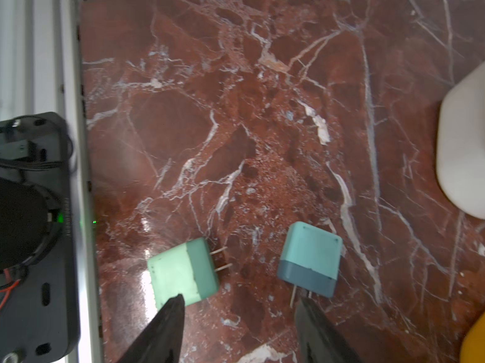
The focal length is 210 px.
If a robot that mixes up left and right were told to grab the one on the left in this view, which of the loose teal plug @ (310, 261) or the loose mint-green plug @ (183, 274) would it grab?
the loose teal plug
Copying the photo's arrangement of the loose mint-green plug @ (183, 274) and the loose teal plug @ (310, 261) onto a shelf, which side would the loose teal plug @ (310, 261) occupy, left or right?
right
